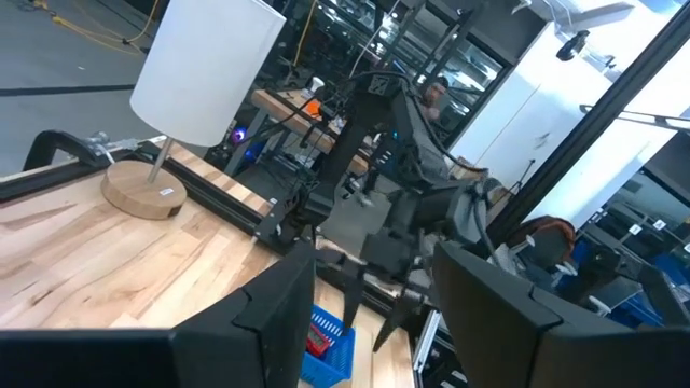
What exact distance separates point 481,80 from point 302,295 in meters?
4.530

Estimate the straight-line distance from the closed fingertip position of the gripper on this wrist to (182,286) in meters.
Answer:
0.533

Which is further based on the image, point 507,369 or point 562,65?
point 562,65

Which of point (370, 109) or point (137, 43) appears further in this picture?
point (137, 43)

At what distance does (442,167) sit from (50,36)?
13.675 feet

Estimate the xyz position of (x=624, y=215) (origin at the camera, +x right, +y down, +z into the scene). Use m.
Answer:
(3.269, 0.205, 4.069)

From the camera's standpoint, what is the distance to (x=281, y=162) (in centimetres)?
306.8

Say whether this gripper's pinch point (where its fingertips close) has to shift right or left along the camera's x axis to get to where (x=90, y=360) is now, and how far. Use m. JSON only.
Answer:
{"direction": "left", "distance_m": 0.036}

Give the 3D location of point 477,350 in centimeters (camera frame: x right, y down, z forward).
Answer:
(3.0, 3.5, 7.9)

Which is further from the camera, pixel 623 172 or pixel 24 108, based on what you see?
pixel 623 172

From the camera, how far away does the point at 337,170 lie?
2.374ft

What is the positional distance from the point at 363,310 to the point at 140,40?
4940 mm

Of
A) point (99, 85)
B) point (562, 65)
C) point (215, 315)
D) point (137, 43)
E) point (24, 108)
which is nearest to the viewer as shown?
point (215, 315)

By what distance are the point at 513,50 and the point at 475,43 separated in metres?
0.428

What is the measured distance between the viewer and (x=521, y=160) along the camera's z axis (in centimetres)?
409.8

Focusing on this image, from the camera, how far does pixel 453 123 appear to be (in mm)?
4228

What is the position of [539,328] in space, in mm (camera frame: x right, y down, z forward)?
(32, 22, 58)

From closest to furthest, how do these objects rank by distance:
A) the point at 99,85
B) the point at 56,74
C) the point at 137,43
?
the point at 56,74, the point at 99,85, the point at 137,43

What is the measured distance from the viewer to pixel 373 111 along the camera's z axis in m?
0.672

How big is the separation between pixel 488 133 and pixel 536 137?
52.4cm

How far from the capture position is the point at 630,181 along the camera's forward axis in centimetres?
403.6

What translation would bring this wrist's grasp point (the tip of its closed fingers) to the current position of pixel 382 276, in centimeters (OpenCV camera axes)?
(3.6, 8.3, 34.4)

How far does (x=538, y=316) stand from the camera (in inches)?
2.42

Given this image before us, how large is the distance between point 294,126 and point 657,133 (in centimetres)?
422.6

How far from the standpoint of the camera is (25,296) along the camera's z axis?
405mm

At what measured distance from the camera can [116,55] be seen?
3.700 meters

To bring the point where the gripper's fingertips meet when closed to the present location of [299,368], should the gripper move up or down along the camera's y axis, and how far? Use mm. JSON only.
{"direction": "down", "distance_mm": 23}
